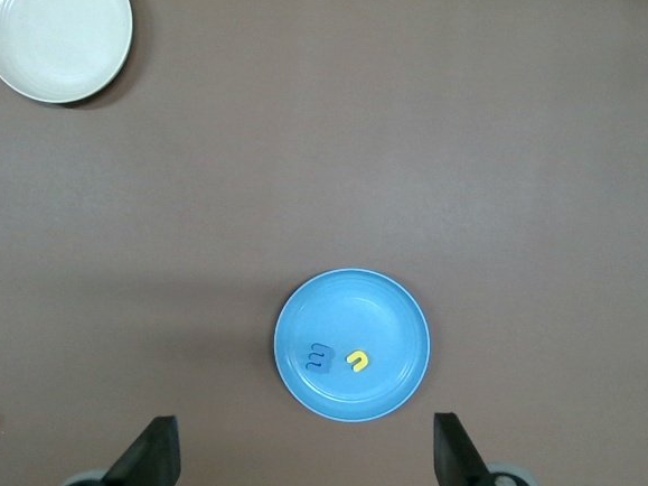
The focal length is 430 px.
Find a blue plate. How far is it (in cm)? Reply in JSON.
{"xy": [351, 339], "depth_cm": 56.4}
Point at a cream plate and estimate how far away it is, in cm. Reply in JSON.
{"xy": [56, 45], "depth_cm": 55.8}
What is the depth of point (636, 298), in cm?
55.4
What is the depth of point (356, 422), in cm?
57.5
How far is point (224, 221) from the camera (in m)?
0.568
